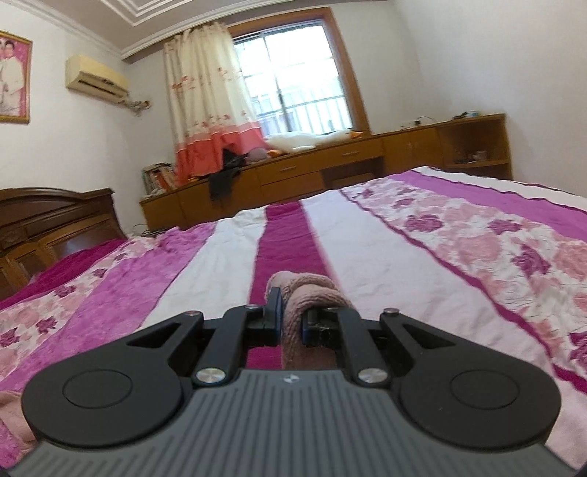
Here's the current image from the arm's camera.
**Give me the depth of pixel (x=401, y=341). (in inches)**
I'd say 2.7 in.

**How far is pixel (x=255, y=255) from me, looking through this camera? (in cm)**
Close to 81.9 cm.

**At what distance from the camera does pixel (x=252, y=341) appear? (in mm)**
The camera is 89 mm from pixel (x=252, y=341).

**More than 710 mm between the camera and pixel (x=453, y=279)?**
No

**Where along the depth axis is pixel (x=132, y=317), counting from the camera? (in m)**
I'd say 0.600 m.

